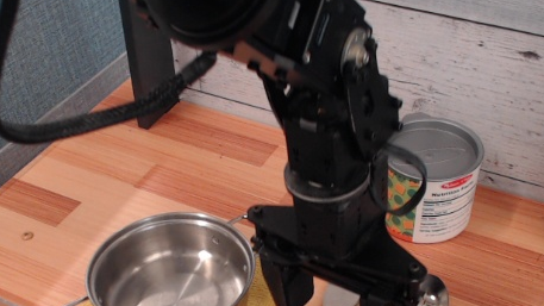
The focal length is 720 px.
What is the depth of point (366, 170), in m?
0.33
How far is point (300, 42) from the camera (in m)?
0.26
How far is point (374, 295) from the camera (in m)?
0.36
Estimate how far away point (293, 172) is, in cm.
33.5
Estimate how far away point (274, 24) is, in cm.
23.9
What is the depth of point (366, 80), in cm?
29.2
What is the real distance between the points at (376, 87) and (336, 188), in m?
0.05
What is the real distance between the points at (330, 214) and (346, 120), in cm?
5.0
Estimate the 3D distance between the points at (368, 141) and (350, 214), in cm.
4.3
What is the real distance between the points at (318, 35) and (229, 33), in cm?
4.8
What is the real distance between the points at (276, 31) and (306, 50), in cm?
1.7
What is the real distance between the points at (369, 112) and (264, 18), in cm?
10.5
